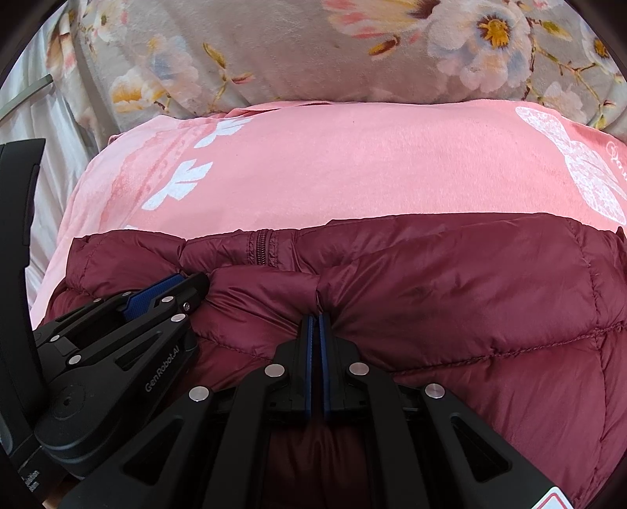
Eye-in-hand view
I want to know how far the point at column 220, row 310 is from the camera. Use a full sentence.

Seen from the camera, the point at column 220, row 310 lies at a depth of 13.2 cm.

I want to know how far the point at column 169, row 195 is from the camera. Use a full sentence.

Seen from the camera, the point at column 169, row 195 lies at a depth of 29.3 cm.

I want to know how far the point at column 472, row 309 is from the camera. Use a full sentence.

Seen from the camera, the point at column 472, row 309 lies at a depth of 7.7 cm.

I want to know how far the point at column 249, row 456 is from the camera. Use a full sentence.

Seen from the camera, the point at column 249, row 456 lies at a depth of 4.2 cm.

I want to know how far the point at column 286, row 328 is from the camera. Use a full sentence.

Seen from the camera, the point at column 286, row 328 lies at a depth of 12.4 cm.

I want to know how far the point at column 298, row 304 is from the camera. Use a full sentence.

Seen from the camera, the point at column 298, row 304 lies at a depth of 12.1 cm.

